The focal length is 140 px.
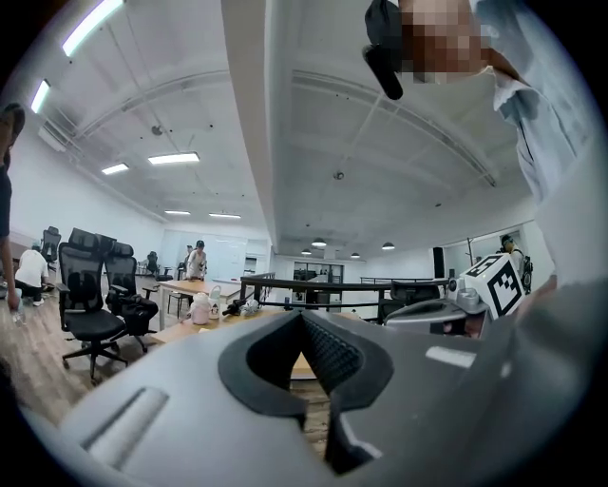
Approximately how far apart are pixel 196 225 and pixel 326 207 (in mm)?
5489

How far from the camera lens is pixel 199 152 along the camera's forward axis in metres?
2.82

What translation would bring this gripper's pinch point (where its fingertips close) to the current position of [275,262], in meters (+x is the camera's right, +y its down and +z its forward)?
(-1.088, 0.980, 6.168)

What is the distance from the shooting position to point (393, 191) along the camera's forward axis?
3958mm

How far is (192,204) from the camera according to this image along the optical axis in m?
5.43

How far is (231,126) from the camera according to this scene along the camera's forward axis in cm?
224.9

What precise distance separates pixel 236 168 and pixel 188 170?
1.61 metres

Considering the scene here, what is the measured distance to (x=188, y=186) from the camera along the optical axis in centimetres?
426.7

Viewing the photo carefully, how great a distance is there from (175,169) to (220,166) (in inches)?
63.63

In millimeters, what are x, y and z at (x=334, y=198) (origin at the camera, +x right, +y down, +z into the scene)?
(1179, -1381, 4661)

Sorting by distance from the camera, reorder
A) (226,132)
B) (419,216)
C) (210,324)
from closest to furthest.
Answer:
(210,324) → (226,132) → (419,216)

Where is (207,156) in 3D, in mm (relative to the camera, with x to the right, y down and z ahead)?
(-2380, -2128, 2996)

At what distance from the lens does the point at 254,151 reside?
1210mm

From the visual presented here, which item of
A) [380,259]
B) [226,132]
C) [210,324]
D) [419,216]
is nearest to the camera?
[210,324]

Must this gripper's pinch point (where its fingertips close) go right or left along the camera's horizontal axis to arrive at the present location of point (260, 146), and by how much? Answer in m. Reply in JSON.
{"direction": "left", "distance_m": 0.368}

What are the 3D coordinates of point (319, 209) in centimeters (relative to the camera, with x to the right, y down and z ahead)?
(75.6, -113.2, 540.7)

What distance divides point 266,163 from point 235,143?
85.46 inches

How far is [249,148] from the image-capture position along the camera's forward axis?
1.17 meters

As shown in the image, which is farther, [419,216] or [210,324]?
[419,216]

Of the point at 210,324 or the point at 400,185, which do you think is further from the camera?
the point at 400,185

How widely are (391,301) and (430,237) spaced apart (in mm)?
6436

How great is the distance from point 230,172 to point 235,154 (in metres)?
0.83

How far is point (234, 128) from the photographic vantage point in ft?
7.56

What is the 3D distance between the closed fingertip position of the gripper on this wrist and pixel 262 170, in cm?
166.6

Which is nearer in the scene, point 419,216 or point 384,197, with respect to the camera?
point 384,197

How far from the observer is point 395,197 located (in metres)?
4.23

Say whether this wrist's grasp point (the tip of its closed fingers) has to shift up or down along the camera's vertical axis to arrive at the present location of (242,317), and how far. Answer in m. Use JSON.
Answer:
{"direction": "down", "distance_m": 0.498}
